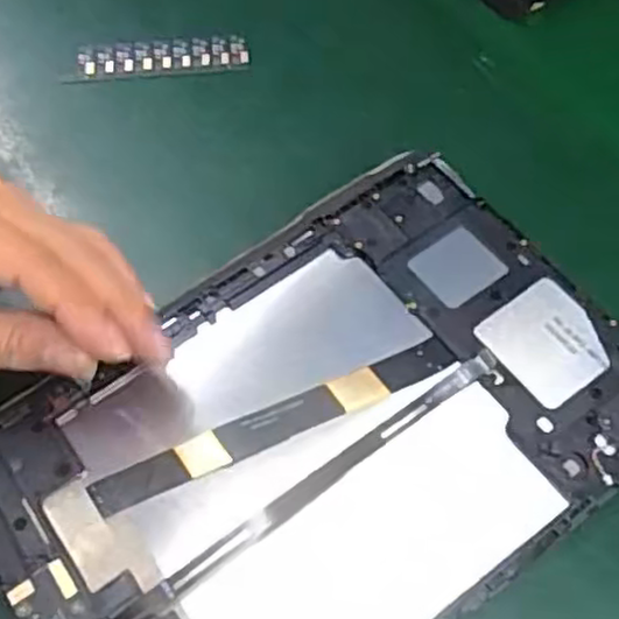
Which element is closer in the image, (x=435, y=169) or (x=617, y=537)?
(x=617, y=537)

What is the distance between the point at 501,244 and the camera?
338 mm

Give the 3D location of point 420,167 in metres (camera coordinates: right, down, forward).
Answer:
(0.047, -0.062, 0.353)

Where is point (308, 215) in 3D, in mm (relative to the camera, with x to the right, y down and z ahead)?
(-1, -40, 343)

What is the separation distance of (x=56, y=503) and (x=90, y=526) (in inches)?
0.60

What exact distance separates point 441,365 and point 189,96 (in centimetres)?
19.5

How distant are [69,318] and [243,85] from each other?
0.208 m

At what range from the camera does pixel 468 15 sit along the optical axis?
0.442m

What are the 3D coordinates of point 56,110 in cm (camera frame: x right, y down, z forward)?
(-13.5, -10.6, 41.4)

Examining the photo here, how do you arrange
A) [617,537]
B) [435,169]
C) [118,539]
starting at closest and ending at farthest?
[118,539], [617,537], [435,169]

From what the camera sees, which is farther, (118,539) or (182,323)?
(182,323)

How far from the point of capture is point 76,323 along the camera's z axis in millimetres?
246

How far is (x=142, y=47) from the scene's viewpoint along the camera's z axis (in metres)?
0.414

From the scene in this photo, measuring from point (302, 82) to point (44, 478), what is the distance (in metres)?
0.245

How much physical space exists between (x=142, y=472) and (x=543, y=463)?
0.469 ft

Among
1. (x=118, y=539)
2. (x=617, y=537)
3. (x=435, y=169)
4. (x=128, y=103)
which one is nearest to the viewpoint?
(x=118, y=539)

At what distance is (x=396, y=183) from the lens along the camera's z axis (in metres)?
0.350

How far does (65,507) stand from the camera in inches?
11.01

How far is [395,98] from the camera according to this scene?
1.380 feet

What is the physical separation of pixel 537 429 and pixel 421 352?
5.0 cm

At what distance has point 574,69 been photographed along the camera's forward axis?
1.383 ft

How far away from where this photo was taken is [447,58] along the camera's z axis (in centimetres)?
42.8

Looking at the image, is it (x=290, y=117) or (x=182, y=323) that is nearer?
(x=182, y=323)
